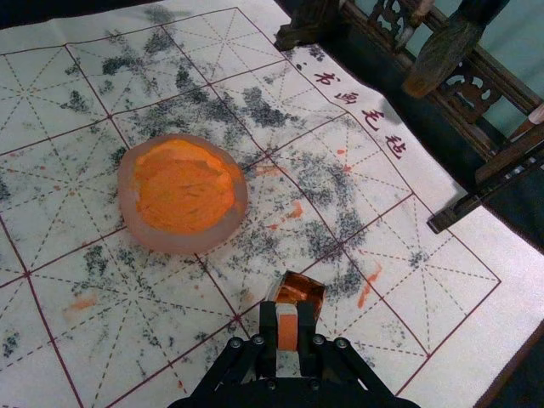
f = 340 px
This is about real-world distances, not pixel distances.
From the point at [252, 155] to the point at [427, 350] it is 20 centimetres.
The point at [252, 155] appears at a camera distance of 29 centimetres.
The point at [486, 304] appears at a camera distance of 26 centimetres.
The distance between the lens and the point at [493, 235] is 30 centimetres.
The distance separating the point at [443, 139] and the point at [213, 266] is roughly 27 centimetres.
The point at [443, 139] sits 34 centimetres from the camera.
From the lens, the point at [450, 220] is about 28 centimetres away.
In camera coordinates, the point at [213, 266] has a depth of 24 centimetres.
